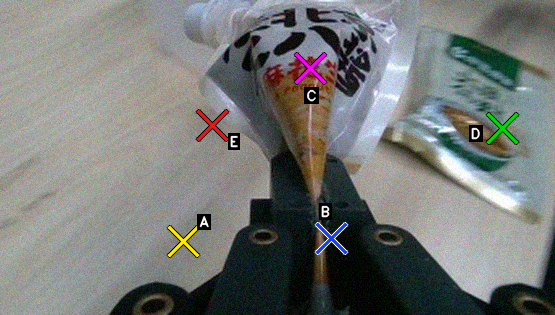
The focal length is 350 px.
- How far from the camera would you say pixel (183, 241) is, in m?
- 0.198 m
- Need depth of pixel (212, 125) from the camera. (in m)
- 0.244 m
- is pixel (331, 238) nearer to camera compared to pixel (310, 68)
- Yes
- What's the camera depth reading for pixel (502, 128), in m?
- 0.275 m
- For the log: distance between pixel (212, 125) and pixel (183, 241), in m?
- 0.085 m
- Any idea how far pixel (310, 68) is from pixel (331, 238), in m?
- 0.050 m
